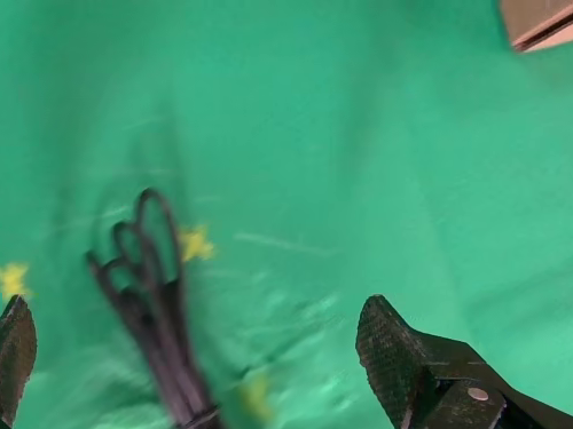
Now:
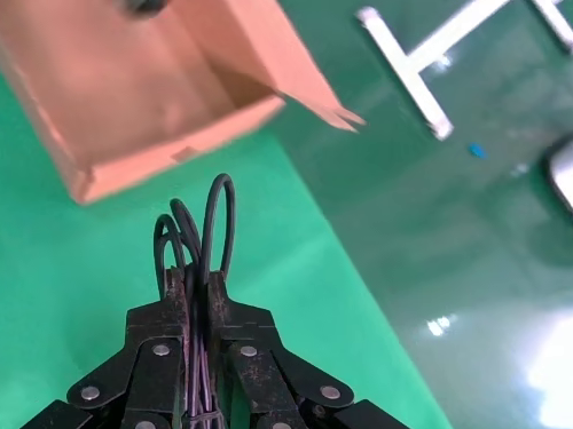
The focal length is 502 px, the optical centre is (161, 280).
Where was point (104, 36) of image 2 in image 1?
out of view
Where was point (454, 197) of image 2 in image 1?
out of view
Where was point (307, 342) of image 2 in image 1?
out of view
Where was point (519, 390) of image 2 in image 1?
out of view
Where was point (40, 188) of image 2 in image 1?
[454, 9]
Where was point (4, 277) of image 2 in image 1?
[379, 152]
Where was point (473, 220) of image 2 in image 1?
out of view
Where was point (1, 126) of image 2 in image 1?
out of view
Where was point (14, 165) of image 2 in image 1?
out of view
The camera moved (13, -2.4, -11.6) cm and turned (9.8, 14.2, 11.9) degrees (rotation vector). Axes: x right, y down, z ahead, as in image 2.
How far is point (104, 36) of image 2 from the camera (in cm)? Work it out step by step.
In image 1: out of view, so can't triangulate
Depth ≈ 40.3 cm
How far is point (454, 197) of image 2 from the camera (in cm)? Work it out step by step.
In image 1: out of view, so can't triangulate
Depth ≈ 161.6 cm
